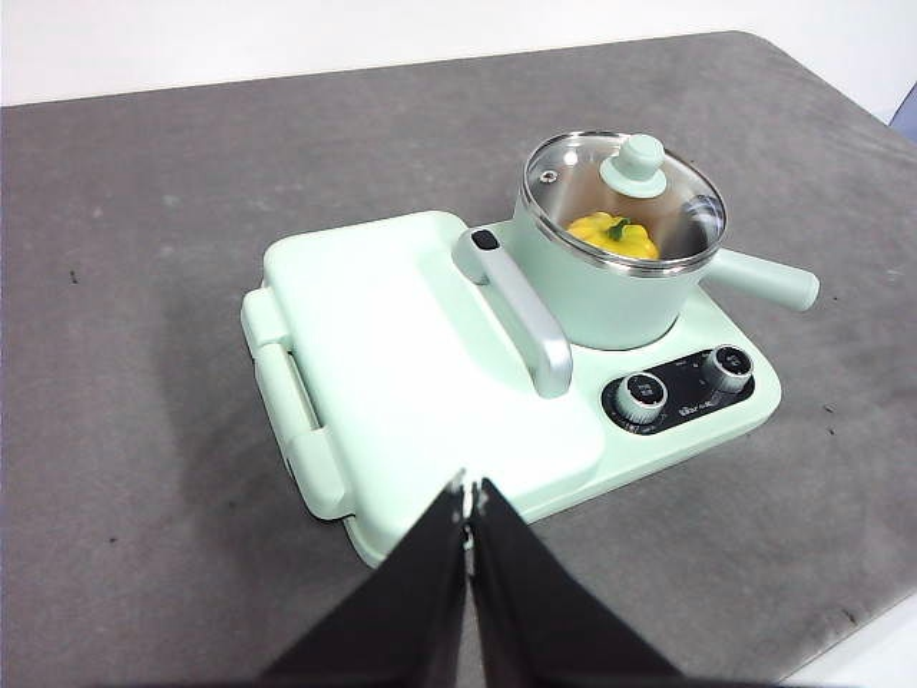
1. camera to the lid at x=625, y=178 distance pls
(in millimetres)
Depth: 465 millimetres.
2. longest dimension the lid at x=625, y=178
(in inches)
That's around 5.9 inches.
